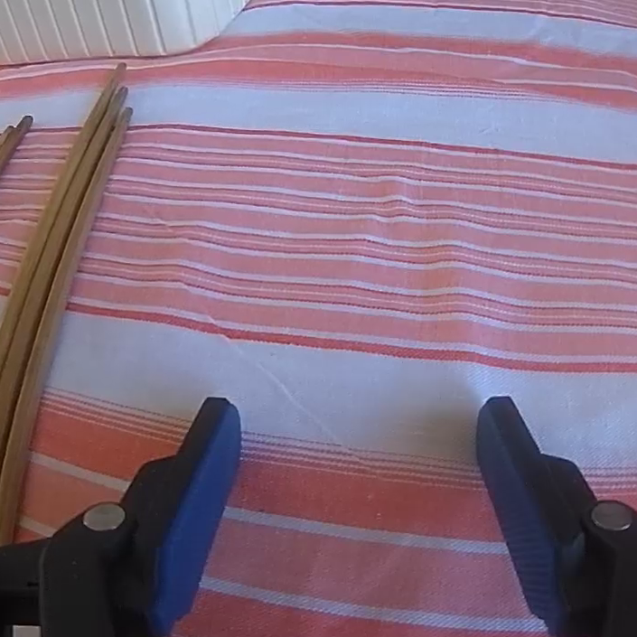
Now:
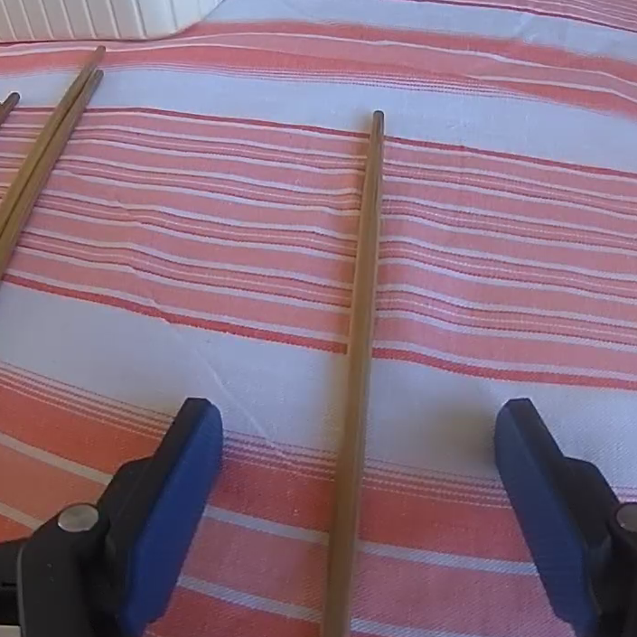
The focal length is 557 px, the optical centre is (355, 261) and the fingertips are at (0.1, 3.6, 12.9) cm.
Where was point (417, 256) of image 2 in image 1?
[468, 258]
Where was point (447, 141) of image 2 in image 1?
[481, 145]
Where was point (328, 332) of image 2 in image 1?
[391, 337]
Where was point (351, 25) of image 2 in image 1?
[372, 34]
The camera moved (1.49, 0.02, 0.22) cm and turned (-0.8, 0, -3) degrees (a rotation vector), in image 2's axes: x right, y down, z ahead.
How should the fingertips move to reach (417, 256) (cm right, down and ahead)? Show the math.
Match in image 1: (468, 258)
Lens distortion: small
With the camera's turn undone = (468, 258) rotated by (0.8, 0, 3) degrees = (468, 256)
Disparity in x = 468 − 417 = 51 px
Pixels from centre = 468 − 355 = 113 px
Depth = (focal length × move right − pixels from centre × move ahead) / disparity = (557 × 1.49 − 113 × 0.22) / 51 = (829.93 − 24.86) / 51 = 805.07 / 51 = 15.8 cm
Right of the camera = (x − centre x) × depth / focal length = (417 − 355) × 15.8 / 557 = 1.8 cm
Down from the camera = (y − centre y) × depth / focal length = (256 − 261) × 15.8 / 557 = -0.1 cm
Offset = (right, down, depth) − fingertips = (1.8, -0.1, 15.8) − (0.1, 3.6, 12.9) = (1.7, -3.7, 2.9) cm
Is that point where the fingertips would close? no
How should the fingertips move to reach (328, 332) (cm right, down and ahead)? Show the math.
Match in image 1: (391, 337)
Lens distortion: small
With the camera's turn undone = (391, 337) rotated by (0.8, 0, 3) degrees = (387, 331)
Disparity in x = 387 − 328 = 59 px
Pixels from centre = 387 − 355 = 32 px
Depth = (focal length × move right − pixels from centre × move ahead) / disparity = (557 × 1.49 − 32 × 0.22) / 59 = (829.93 − 7.04) / 59 = 822.89 / 59 = 13.9 cm
Right of the camera = (x − centre x) × depth / focal length = (328 − 355) × 13.9 / 557 = -0.7 cm
Down from the camera = (y − centre y) × depth / focal length = (332 − 261) × 13.9 / 557 = 1.8 cm
Offset = (right, down, depth) − fingertips = (-0.7, 1.8, 13.9) − (0.1, 3.6, 12.9) = (-0.8, -1.8, 1.0) cm
Is that point where the fingertips would close? maybe
